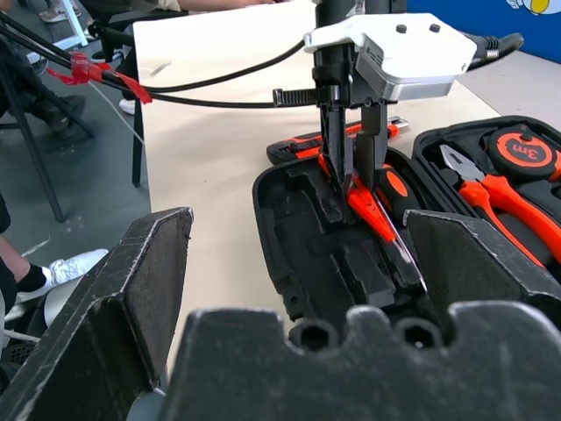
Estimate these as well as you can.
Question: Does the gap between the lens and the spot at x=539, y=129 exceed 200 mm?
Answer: yes

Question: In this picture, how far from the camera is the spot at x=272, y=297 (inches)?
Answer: The depth is 9.7 in.

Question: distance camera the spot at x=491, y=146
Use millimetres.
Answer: Maybe 305 mm.

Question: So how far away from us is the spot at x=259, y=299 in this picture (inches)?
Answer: 9.7 in from the camera.

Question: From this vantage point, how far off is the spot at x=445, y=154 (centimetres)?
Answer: The spot at x=445, y=154 sits about 30.2 cm away.

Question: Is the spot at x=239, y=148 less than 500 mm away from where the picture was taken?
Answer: yes

